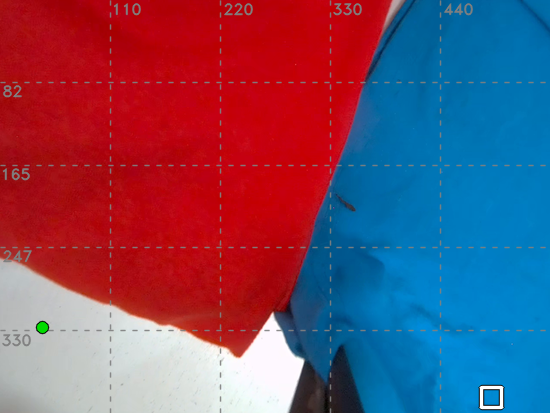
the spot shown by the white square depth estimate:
17 centimeters
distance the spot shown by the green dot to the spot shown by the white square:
27 centimeters
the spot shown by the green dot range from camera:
18 centimeters
